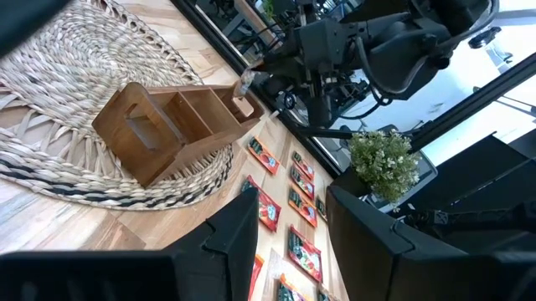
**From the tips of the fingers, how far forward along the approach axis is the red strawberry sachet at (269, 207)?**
The axial distance from the jaws to the red strawberry sachet at (269, 207) is 25.7 centimetres.

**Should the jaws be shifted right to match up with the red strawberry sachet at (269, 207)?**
no

